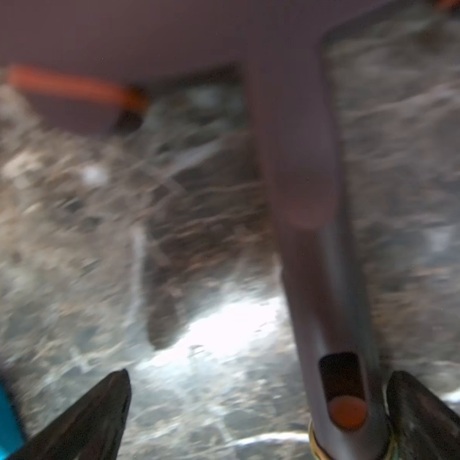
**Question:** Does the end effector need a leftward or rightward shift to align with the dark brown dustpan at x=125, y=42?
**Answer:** left

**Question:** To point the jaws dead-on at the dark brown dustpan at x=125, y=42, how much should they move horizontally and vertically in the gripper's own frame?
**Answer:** left by 1.4 inches / up by 4.0 inches

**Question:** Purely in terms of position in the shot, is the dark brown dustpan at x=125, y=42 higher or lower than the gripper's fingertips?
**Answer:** higher

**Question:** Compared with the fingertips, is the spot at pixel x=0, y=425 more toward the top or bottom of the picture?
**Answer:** bottom

